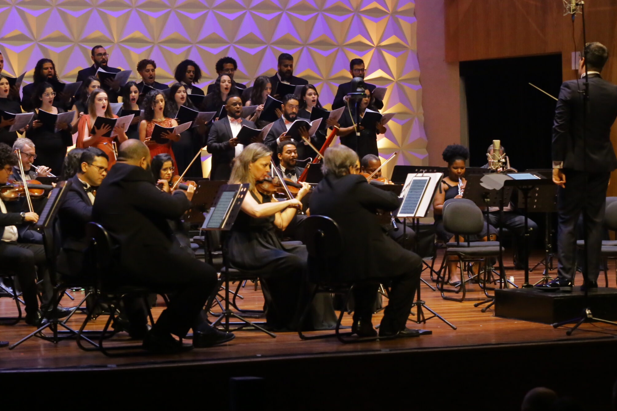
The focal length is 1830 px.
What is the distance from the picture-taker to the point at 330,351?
28.7 feet

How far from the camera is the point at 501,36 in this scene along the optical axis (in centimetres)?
2051

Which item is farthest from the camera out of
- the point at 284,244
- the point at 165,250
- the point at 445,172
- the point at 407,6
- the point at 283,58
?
the point at 407,6

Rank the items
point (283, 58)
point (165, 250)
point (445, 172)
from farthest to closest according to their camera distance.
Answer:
point (283, 58) → point (445, 172) → point (165, 250)

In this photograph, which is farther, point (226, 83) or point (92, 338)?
point (226, 83)

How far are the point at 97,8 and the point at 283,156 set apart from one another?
25.4ft

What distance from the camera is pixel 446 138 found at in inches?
869

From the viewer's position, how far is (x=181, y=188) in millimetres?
12347

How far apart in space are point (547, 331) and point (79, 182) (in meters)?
2.84

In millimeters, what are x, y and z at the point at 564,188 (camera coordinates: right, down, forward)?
(1558, -103, 11151)

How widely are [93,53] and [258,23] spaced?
4415 millimetres

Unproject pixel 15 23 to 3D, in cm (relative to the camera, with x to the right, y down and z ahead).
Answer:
(-314, -195, 1951)

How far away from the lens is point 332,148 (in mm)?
9890

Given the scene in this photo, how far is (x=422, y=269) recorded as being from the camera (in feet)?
34.0

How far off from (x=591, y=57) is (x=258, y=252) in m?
2.34

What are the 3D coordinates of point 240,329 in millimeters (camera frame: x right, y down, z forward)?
(-395, 727, 10675)

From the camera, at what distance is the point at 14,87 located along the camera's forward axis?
1601 cm

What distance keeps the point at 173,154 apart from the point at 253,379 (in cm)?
1013

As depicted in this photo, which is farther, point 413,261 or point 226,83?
point 226,83

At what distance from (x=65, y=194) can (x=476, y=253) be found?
3793 millimetres

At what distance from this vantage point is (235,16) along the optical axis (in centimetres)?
2117

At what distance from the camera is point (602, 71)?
19032 mm

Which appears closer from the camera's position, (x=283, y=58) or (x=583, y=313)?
(x=583, y=313)
